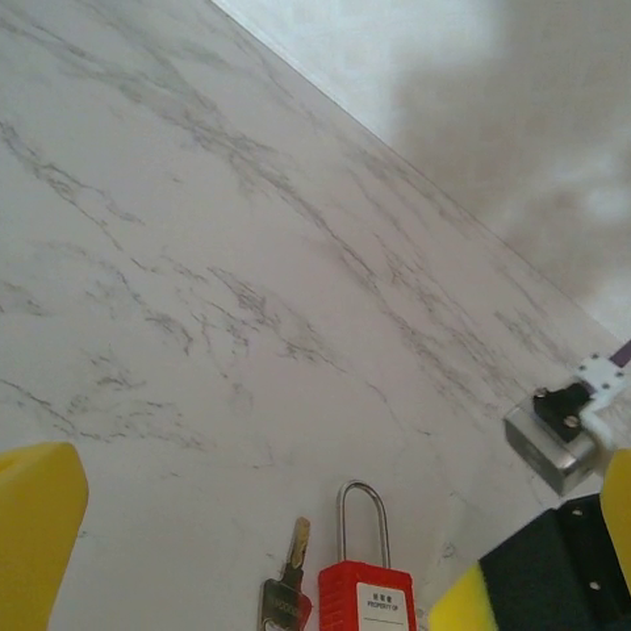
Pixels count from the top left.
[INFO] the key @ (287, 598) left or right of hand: left
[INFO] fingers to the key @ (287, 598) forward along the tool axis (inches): 2.1
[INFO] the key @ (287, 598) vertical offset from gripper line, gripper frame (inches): down 5.1
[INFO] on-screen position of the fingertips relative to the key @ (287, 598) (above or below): above
